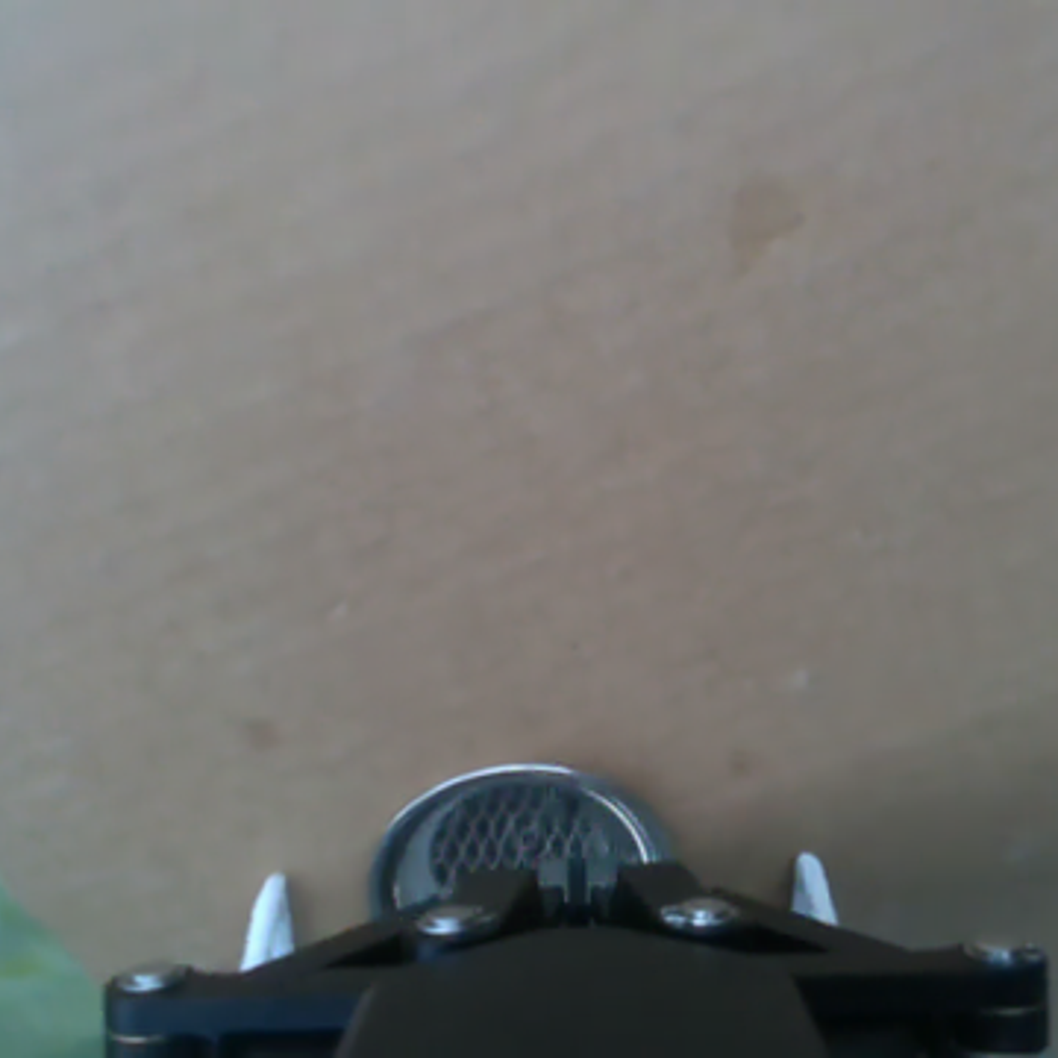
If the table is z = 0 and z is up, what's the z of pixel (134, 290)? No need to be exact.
Its height is 0 cm.
